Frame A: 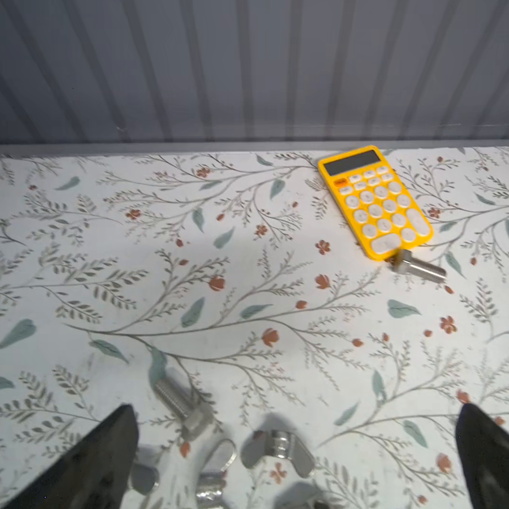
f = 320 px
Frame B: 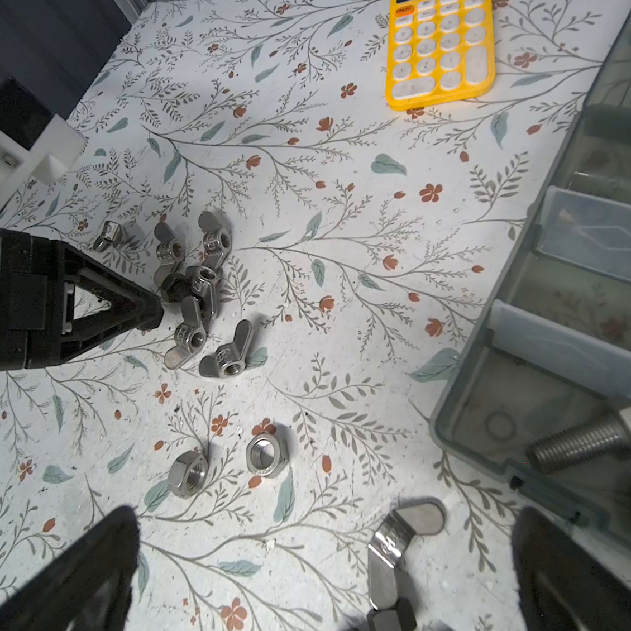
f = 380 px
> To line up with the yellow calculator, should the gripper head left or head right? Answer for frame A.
Right
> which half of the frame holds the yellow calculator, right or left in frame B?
Right
